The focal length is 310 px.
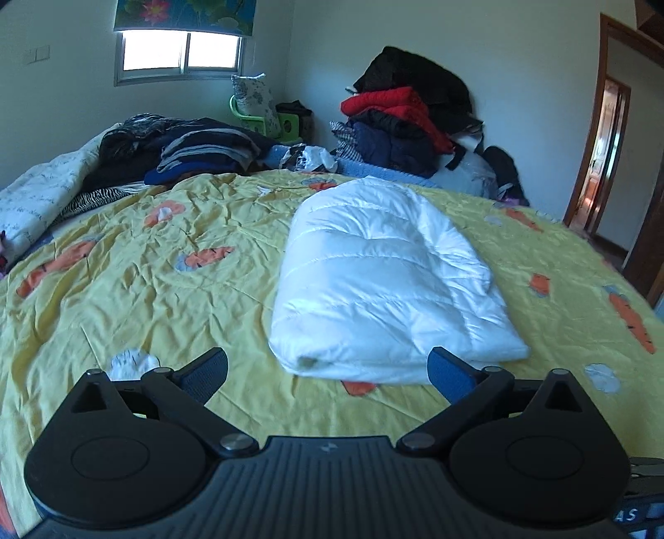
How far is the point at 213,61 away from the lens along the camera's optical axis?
6.146 feet

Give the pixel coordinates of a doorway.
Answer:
[602,158]

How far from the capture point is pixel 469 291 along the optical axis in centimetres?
31.4

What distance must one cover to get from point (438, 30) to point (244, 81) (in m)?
1.488

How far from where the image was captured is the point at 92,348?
0.262 metres

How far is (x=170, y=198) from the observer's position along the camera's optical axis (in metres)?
0.583

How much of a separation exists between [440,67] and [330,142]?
1.158m

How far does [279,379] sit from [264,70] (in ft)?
9.320

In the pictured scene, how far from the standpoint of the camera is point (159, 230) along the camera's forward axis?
481 millimetres

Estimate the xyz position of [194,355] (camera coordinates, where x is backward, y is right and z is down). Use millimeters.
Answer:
(-287, -135, 80)

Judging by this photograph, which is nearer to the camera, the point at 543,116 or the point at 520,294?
the point at 520,294

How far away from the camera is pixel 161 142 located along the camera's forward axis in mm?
795

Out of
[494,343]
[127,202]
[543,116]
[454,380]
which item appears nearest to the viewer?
[454,380]

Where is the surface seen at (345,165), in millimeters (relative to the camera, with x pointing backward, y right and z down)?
(-1000, 57, -374)

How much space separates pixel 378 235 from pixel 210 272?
22.9 centimetres

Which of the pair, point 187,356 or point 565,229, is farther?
point 565,229

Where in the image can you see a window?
[179,54]

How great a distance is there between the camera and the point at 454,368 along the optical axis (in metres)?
0.114

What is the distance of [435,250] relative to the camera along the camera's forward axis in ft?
1.235

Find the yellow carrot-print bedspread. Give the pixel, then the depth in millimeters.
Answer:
(145, 270), 385 millimeters

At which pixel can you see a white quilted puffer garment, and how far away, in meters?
(382,282), 0.291 meters
